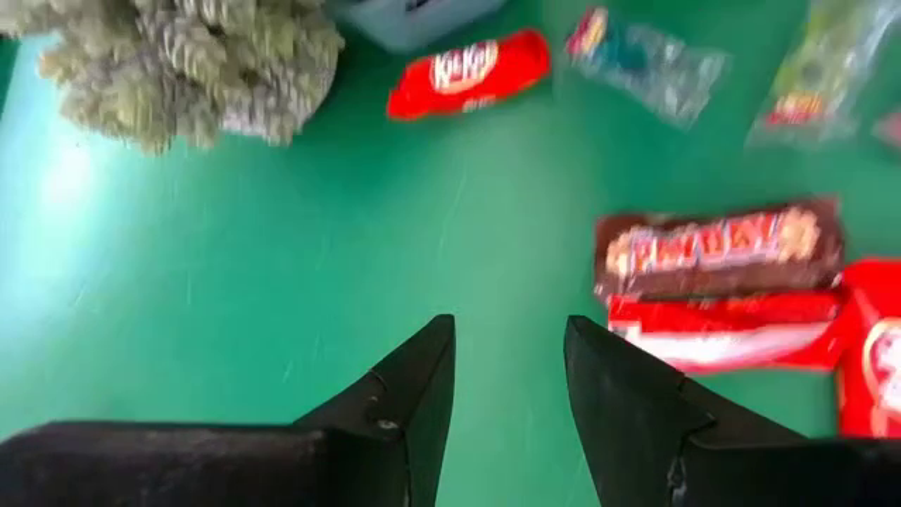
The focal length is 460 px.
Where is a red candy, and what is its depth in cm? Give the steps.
Location: (455, 82)
Opposite edges: (389, 100), (549, 55)
Apparent size = sqrt((549 - 389)**2 + (100 - 55)**2) = 166 px
Real size ~ 8.2 cm
Depth = focal length * real size / apparent size = 460 * 8.2 / 166 = 22.7 cm
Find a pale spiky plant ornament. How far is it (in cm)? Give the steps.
Location: (171, 68)
Opposite edges: (44, 76), (331, 76)
Apparent size = 331 - 44 = 287 px
Real size ~ 11.8 cm
Depth = focal length * real size / apparent size = 460 * 11.8 / 287 = 18.9 cm
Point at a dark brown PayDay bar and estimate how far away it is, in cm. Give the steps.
Location: (765, 248)
Opposite edges: (715, 219), (721, 295)
Apparent size = sqrt((721 - 715)**2 + (295 - 219)**2) = 76 px
Real size ~ 3.1 cm
Depth = focal length * real size / apparent size = 460 * 3.1 / 76 = 18.8 cm
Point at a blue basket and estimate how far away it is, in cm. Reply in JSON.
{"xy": [404, 23], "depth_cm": 21.8}
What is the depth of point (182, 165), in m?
0.302
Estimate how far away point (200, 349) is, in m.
0.285
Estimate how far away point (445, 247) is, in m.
0.241
